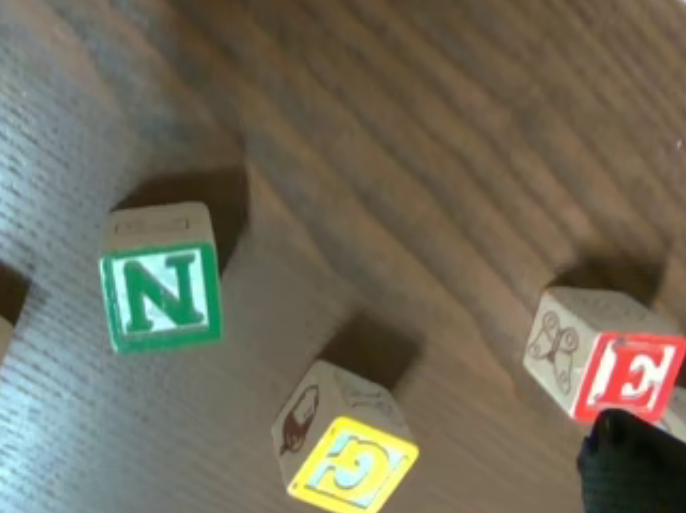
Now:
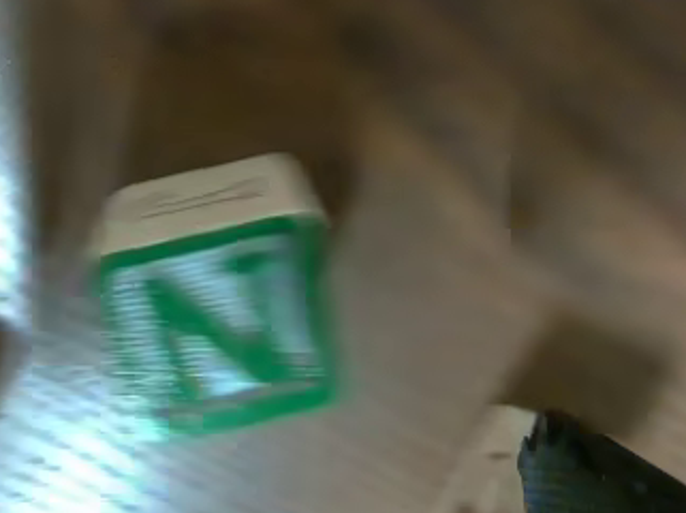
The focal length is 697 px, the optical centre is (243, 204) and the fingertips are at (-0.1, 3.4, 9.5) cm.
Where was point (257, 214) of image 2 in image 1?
[188, 238]
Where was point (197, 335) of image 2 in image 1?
[148, 299]
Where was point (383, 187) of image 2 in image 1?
[261, 230]
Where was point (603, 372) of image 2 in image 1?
[382, 348]
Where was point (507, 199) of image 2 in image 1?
[329, 241]
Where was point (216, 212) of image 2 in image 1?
[167, 235]
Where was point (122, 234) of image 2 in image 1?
[115, 241]
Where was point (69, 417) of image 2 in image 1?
[59, 342]
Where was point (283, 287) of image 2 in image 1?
[198, 276]
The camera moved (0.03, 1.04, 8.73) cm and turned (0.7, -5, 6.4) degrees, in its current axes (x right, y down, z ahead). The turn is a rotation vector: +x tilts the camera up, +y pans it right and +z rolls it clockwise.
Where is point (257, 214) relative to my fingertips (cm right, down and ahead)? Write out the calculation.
Same point in image 1: (188, 238)
Lens distortion: small
With the camera's turn undone = (188, 238) rotated by (-0.7, 5, -6.4) degrees = (253, 249)
Disparity in y = 249 − 214 = 35 px
Pixels from centre = 249 − 204 = 45 px
Depth = (focal length × move down − pixels from centre × move ahead) / disparity = (697 × 1.04 − 45 × 8.73) / 35 = (724.88 − 392.85) / 35 = 332.03 / 35 = 9.5 cm
Right of the camera = (x − centre x) × depth / focal length = (257 − 243) × 9.5 / 697 = 0.2 cm
Down from the camera = (y − centre y) × depth / focal length = (214 − 204) × 9.5 / 697 = 0.1 cm
Offset = (right, down, depth) − fingertips = (0.2, 0.1, 9.5) − (-0.1, 3.4, 9.5) = (0.3, -3.3, 0.0) cm
If I closed now, would that point be between the fingertips? no
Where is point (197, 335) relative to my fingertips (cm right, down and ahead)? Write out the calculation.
Same point in image 1: (148, 299)
Lens distortion: small
With the camera's turn undone = (148, 299) rotated by (-0.7, 5, -6.4) degrees = (221, 314)
Disparity in x = 221 − 197 = 24 px
Pixels from centre = 221 − 243 = -22 px
Depth = (focal length × move right − pixels from centre × move ahead) / disparity = (697 × 0.03 − (-22) × 8.73) / 24 = (20.91 − (-192.06)) / 24 = 212.97 / 24 = 8.9 cm
Right of the camera = (x − centre x) × depth / focal length = (197 − 243) × 8.9 / 697 = -0.6 cm
Down from the camera = (y − centre y) × depth / focal length = (335 − 204) × 8.9 / 697 = 1.7 cm
Offset = (right, down, depth) − fingertips = (-0.6, 1.7, 8.9) − (-0.1, 3.4, 9.5) = (-0.5, -1.7, -0.6) cm
If I closed now, would that point be between the fingertips? maybe
